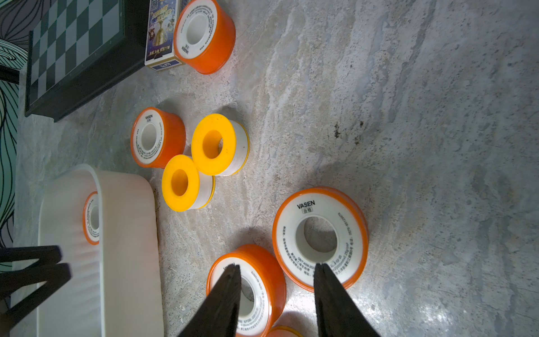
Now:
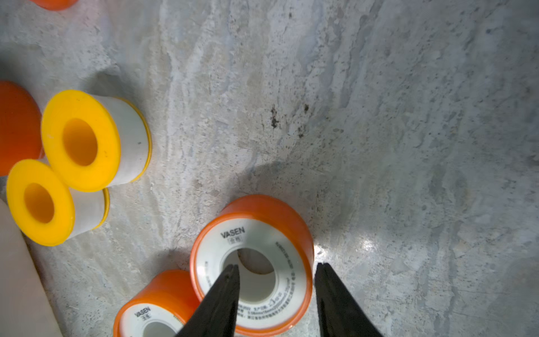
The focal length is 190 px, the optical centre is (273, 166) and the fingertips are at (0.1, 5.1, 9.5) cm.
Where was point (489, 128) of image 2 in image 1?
[524, 135]
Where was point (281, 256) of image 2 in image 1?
[342, 224]
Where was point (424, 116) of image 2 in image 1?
[460, 126]
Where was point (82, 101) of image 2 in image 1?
[219, 120]
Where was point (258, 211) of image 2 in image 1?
[324, 190]
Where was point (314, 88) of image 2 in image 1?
[367, 110]
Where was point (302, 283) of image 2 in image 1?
[359, 248]
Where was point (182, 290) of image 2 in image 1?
[258, 254]
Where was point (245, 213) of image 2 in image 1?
[315, 190]
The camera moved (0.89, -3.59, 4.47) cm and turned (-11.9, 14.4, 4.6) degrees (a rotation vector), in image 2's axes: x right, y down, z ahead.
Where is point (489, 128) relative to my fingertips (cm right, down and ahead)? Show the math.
Same point in image 1: (524, 135)
Lens distortion: small
Corrected for the turn = (524, 135) rotated by (11.9, -14.4, -4.6) degrees = (430, 90)
Shift in x = 430 - 489 = -59 px
Pixels from centre = 430 - 273 = 157 px
Depth = (focal length · move right - pixels from centre · move ahead) / shift = (190 · 0.89 - 157 · 4.47) / (-59) = (169.1 - 701.79) / (-59) = -532.69 / (-59) = 9.0 cm
Right of the camera = (x - centre x) · depth / focal length = (489 - 273) · 9.0 / 190 = 10.2 cm
Down from the camera = (y - centre y) · depth / focal length = (128 - 166) · 9.0 / 190 = -1.8 cm
From the fingertips = (right, down, depth) - fingertips = (10.2, -1.8, 9.0) - (0.1, 5.1, 9.5) = (10.1, -6.9, -0.5) cm
If I closed now, would that point be between the fingertips? no
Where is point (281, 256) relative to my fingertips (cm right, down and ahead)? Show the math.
Same point in image 1: (342, 224)
Lens distortion: small
Corrected for the turn = (342, 224) rotated by (11.9, -14.4, -4.6) degrees = (292, 177)
Shift in y = 177 - 256 = -79 px
Pixels from centre = 177 - 166 = 11 px
Depth = (focal length · move down - pixels from centre · move ahead) / shift = (190 · (-3.59) - 11 · 4.47) / (-79) = (-682.1 - 49.17) / (-79) = -731.27 / (-79) = 9.3 cm
Right of the camera ≈ 0.4 cm
Down from the camera ≈ 4.1 cm
From the fingertips = (right, down, depth) - fingertips = (0.4, 4.1, 9.3) - (0.1, 5.1, 9.5) = (0.3, -1.0, -0.2) cm
If I closed now, would that point be between the fingertips? yes
